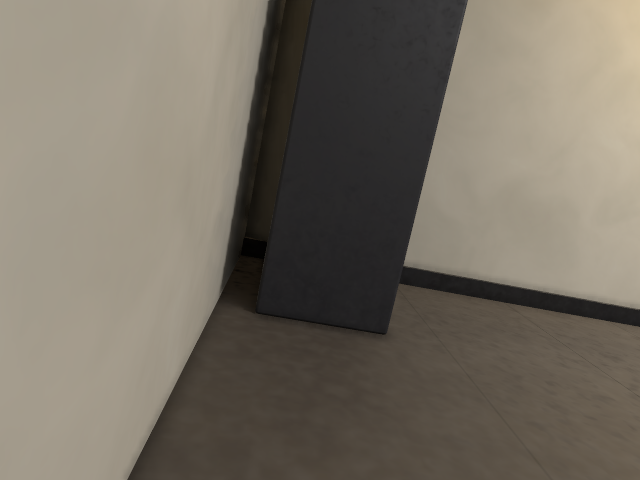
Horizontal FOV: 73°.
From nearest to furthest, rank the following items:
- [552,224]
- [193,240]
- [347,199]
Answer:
1. [193,240]
2. [347,199]
3. [552,224]

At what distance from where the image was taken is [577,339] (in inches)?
73.61

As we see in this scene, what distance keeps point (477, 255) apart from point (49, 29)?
2243mm

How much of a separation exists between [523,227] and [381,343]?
128.6cm

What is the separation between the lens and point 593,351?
174.8cm

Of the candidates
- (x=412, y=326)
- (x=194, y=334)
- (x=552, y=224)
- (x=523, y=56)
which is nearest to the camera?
(x=194, y=334)

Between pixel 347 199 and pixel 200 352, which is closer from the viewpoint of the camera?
pixel 200 352

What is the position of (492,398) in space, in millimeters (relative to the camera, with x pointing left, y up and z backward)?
(-464, -426, -1160)

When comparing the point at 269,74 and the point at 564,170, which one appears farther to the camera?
the point at 564,170

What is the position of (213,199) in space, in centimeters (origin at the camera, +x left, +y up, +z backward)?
(24.0, 9.1, -97.3)

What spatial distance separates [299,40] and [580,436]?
72.67 inches

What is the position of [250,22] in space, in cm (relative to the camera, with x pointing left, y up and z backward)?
(16.6, 52.0, -103.2)

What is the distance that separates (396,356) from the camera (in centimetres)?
130.4

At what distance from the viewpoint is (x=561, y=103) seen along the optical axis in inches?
84.13

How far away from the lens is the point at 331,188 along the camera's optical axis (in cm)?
134.3

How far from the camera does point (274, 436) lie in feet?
2.697

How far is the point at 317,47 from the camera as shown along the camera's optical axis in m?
1.261

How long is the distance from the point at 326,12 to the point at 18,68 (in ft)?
3.844

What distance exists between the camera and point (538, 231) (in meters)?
2.257

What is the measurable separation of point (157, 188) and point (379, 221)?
92.9cm

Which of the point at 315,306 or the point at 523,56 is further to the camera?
the point at 523,56

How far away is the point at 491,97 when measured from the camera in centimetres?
210.9

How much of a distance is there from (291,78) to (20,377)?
1.936 metres
